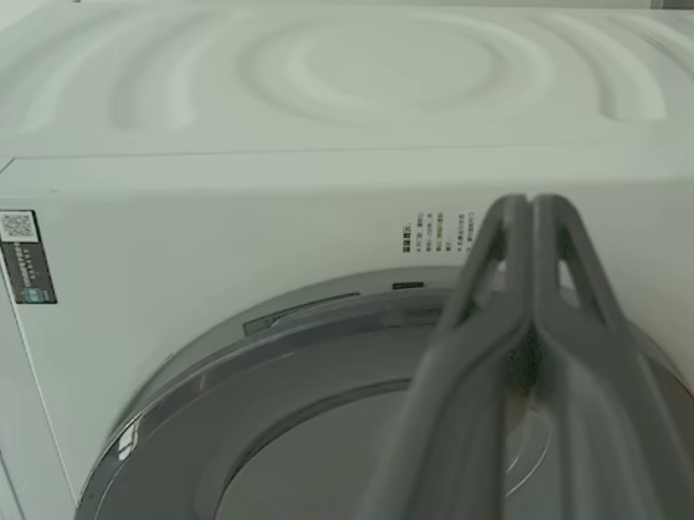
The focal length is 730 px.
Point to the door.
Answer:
[152, 492]

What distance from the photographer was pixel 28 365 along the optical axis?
0.373 m

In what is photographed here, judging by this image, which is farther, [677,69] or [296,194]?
[677,69]

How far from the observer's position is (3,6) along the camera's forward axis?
675mm

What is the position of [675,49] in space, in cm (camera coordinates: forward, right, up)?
(44.5, 21.9, 14.0)

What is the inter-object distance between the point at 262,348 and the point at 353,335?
40 mm

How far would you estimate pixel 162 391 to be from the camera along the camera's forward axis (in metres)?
0.356

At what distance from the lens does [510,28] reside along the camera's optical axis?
1.548 feet

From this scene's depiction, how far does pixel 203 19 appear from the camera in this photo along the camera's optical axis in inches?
20.29

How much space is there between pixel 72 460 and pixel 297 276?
15.6 centimetres

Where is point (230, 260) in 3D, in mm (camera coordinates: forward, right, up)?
(341, -50, 1)

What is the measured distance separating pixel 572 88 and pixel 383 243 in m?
0.153

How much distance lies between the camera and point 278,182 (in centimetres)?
32.5

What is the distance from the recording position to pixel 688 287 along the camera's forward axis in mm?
353

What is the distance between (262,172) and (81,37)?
8.81 inches

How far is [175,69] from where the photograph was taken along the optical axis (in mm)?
428
